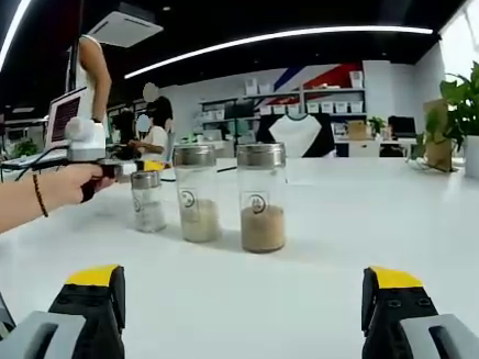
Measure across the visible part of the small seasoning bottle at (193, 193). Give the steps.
Real span: about 4.7 cm
Opposite edges: (178, 194), (215, 192)
Span in pixels = sqrt((215 - 178)^2 + (194 - 192)^2) = 37 px
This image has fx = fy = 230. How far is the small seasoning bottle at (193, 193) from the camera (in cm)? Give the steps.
Distance = focal length * real span / span in pixels = 230 * 4.7 / 37 = 29.2 cm
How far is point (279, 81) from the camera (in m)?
4.89
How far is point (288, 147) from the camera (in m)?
1.35
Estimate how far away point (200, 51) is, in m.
3.86
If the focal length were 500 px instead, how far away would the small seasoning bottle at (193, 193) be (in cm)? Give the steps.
Distance = focal length * real span / span in pixels = 500 * 4.7 / 37 = 63.5 cm
